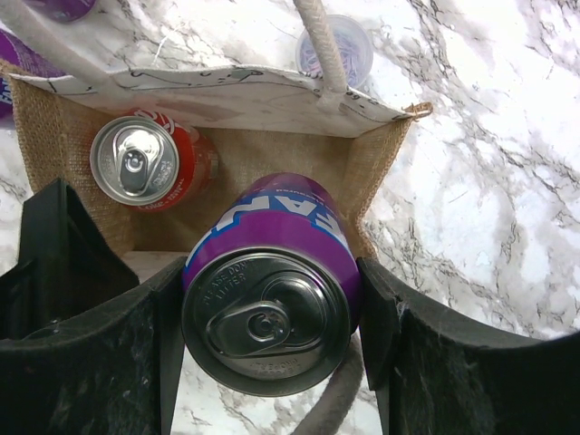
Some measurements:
The camera sees the surface at column 321, row 318 at a depth of 11.3 centimeters.
The surface at column 508, row 47 sits 32.3 centimeters from the camera.
The distance from the camera to the surface at column 542, row 204 is 34.6 centimeters.
Relative to the camera, the surface at column 306, row 331 sits at a depth of 11.4 centimeters.
